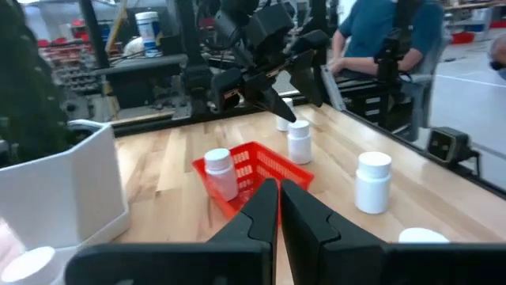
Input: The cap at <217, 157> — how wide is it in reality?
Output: 3.6 cm
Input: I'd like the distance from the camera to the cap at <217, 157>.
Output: 35.9 cm
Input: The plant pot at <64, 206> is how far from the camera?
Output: 28.0 cm
